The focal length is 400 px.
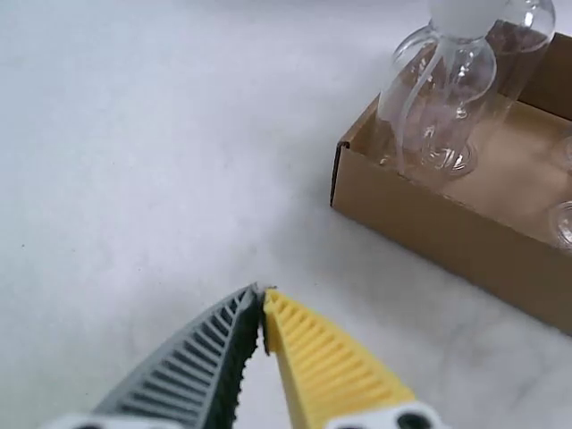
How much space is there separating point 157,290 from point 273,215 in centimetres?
8.2

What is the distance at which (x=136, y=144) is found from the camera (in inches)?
11.45

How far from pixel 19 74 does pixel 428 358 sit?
0.376m

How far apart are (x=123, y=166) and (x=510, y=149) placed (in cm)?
27.4

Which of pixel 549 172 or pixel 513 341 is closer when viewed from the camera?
pixel 513 341

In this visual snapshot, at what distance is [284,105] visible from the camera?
1.034 feet

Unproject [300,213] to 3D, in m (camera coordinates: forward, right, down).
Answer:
(0.258, 0.009, -0.003)

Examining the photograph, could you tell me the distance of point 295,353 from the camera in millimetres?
104

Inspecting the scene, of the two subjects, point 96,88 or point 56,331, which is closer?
point 56,331

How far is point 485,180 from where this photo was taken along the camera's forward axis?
275 mm

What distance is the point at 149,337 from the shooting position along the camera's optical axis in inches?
8.27

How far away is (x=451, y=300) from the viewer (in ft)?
0.738

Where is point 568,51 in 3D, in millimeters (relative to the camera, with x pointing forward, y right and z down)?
(277, 195, -115)

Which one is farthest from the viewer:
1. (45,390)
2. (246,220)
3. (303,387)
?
(246,220)

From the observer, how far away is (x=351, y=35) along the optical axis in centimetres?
36.2

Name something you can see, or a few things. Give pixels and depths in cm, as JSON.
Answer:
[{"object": "box", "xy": [429, 223], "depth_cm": 21.7}]

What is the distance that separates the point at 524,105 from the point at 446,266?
0.171 m

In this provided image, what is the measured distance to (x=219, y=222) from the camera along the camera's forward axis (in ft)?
0.831
